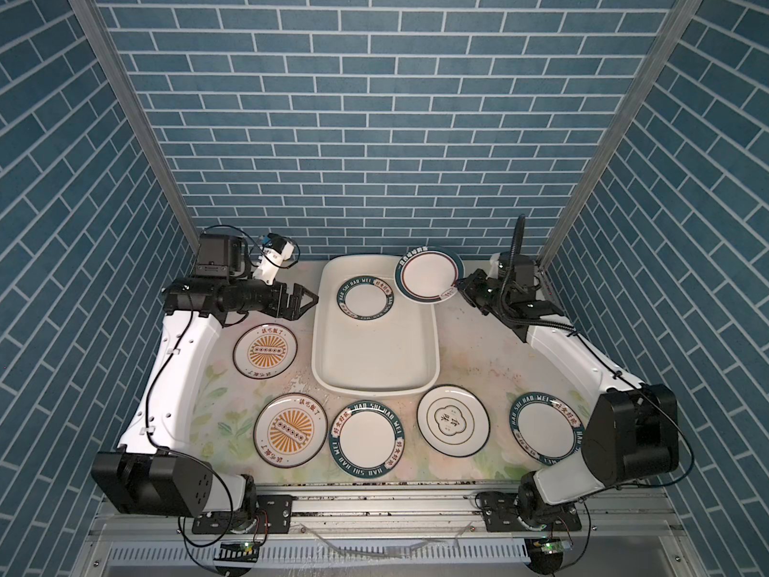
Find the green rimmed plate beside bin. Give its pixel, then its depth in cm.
(364, 297), 112.2 cm
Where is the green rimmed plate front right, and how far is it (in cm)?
(548, 429), 87.2 cm
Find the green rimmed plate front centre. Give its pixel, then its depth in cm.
(366, 439), 84.8 cm
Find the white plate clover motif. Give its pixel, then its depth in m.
(452, 420), 0.881 m
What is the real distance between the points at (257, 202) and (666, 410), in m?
1.041
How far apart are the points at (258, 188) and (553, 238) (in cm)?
96.8
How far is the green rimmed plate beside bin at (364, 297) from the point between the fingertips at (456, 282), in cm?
33.2
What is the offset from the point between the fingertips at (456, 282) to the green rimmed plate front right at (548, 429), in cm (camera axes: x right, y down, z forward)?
22.4, 36.4, -1.3
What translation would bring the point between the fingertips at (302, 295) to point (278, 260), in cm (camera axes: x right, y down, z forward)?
-3.1, -6.6, -8.0
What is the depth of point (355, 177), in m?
1.020
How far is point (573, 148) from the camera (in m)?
0.959
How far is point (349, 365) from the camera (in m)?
0.971
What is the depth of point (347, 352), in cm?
100.3
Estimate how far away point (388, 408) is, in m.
0.892
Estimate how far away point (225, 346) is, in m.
1.010
